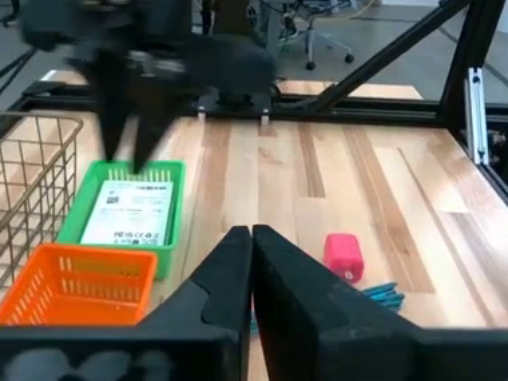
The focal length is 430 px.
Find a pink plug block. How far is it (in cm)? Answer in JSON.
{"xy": [341, 258], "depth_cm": 42.6}
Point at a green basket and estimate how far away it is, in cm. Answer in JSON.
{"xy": [163, 171], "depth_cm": 52.5}
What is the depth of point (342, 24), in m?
4.117
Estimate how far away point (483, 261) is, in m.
0.471
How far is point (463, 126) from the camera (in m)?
0.720
